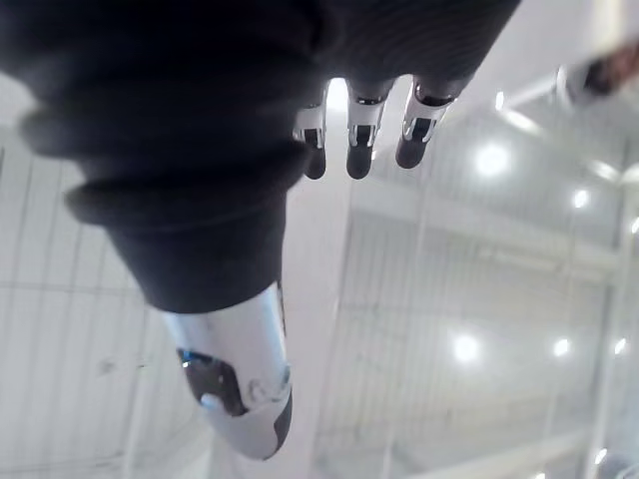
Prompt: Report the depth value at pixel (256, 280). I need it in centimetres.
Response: 7.5 centimeters

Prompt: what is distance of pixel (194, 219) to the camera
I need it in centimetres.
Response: 5.9 centimeters

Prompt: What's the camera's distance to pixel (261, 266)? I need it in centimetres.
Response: 7.5 centimeters

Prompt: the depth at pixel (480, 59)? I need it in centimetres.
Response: 6.1 centimeters

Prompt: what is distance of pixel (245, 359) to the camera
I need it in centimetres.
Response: 8.6 centimeters

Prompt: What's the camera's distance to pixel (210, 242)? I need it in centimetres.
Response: 6.6 centimeters

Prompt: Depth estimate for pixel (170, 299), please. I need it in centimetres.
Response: 7.2 centimeters

